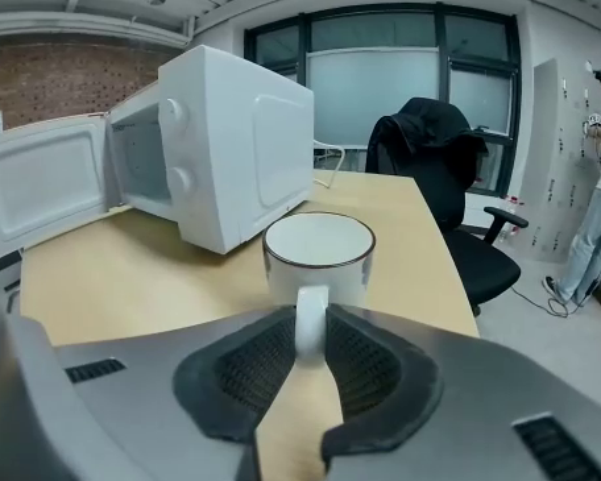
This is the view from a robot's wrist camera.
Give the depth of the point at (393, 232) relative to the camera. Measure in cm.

34.1 centimetres.

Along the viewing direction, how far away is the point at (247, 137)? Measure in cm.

23.1 centimetres.

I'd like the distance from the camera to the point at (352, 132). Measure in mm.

2250 millimetres.

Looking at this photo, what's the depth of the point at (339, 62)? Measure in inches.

73.1 inches.

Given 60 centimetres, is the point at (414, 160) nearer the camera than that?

No.

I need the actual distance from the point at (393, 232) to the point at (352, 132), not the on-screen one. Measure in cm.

239.4 centimetres.

